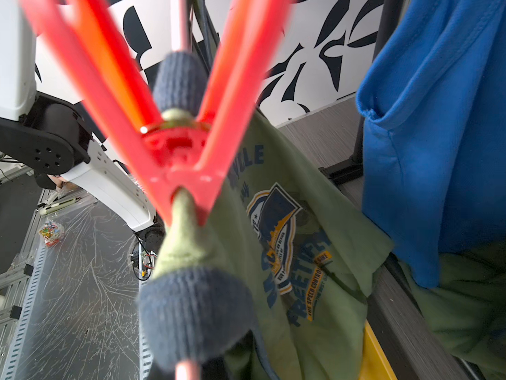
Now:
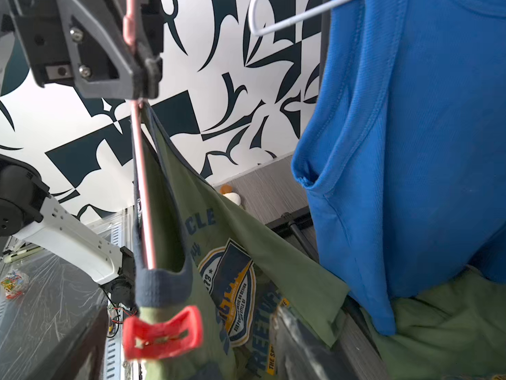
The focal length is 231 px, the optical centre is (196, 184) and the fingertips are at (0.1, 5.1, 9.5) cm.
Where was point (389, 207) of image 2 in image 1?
[464, 148]
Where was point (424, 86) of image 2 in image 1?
out of view
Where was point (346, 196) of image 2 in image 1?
[414, 134]
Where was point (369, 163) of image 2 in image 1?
[457, 90]
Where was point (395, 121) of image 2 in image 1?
[505, 33]
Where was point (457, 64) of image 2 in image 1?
out of view
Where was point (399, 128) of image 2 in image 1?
out of view
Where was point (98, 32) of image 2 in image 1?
out of view
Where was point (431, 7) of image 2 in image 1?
out of view
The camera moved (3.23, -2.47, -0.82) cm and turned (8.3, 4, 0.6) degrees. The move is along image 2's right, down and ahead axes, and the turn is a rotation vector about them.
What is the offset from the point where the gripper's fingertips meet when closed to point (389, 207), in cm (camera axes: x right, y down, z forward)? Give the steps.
Same point in image 1: (464, 148)
Lens distortion: small
Corrected for the turn = (464, 148) rotated by (-8.3, -4, -0.6) degrees = (426, 181)
Parallax in x = 426 − 389 = 37 px
Pixels from centre = 426 − 196 = 230 px
Depth = (focal length × move right − pixels from centre × move ahead) / parallax = (231 × 3.23 − 230 × (-0.82)) / 37 = (746.13 − (-188.6)) / 37 = 934.73 / 37 = 25.3 cm
Right of the camera ≈ 21.3 cm
Down from the camera ≈ 2.4 cm
Offset = (right, down, depth) − fingertips = (21.3, 2.4, 25.3) − (0.1, 5.1, 9.5) = (21.2, -2.7, 15.8) cm
Would the fingertips close on that exact spot? no
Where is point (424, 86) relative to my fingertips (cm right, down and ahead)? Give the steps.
Same point in image 1: out of view, so can't triangulate
Estimated depth ≈ 16.9 cm
Right of the camera ≈ 16.8 cm
Down from the camera ≈ -6.7 cm
Offset = (right, down, depth) − fingertips = (16.8, -6.7, 16.9) − (0.1, 5.1, 9.5) = (16.7, -11.8, 7.4) cm
Would the fingertips close on that exact spot? no
